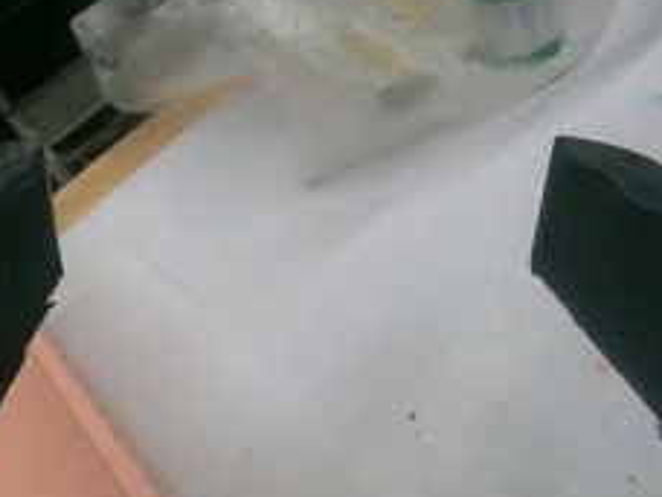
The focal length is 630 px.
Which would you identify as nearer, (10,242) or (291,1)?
(10,242)

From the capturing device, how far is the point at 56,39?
1521 millimetres

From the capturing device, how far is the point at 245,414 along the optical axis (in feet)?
0.815

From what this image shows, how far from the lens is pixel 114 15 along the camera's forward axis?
0.418 meters

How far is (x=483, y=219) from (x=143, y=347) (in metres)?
0.166

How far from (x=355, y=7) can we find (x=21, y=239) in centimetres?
23.9

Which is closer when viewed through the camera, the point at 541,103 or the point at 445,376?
the point at 445,376

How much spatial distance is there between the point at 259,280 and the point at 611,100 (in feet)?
0.593

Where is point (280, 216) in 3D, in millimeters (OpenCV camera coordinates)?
(-27, -17, 326)

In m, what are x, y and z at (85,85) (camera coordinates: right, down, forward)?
(-0.657, -0.435, 1.602)

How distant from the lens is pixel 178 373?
275mm

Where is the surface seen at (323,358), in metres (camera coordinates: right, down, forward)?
(-0.004, 0.044, 0.254)

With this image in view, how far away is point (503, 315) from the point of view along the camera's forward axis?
9.43 inches

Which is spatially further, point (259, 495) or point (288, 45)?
point (288, 45)

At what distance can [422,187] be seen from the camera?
11.92 inches

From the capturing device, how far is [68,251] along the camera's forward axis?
14.88 inches

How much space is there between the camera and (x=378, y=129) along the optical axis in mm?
314

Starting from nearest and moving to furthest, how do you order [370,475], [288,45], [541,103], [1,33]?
1. [370,475]
2. [288,45]
3. [541,103]
4. [1,33]

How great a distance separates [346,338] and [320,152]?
0.357 ft

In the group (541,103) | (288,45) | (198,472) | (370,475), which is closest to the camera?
(370,475)

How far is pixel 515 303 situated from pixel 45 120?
1.575 metres

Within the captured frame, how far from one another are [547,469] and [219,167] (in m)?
0.254

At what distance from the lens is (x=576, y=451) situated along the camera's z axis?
7.83 inches
